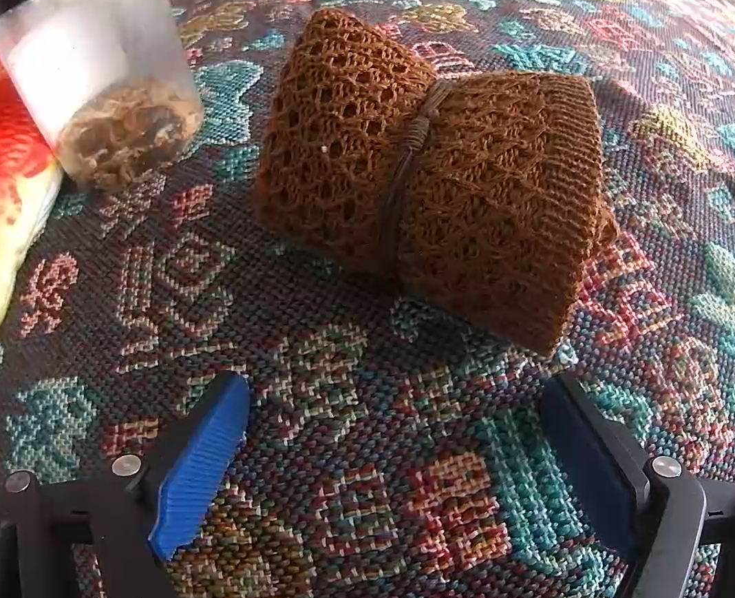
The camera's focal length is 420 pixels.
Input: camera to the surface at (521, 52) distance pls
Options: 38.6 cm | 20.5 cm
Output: 20.5 cm
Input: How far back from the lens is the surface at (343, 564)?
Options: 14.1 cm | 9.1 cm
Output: 9.1 cm
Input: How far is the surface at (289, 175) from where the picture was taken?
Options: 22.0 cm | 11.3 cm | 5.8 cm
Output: 11.3 cm
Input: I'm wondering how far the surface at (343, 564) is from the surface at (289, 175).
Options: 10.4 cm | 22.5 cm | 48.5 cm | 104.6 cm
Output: 10.4 cm
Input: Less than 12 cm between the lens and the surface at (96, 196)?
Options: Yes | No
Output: No
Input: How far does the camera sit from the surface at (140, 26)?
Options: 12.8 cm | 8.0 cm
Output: 12.8 cm
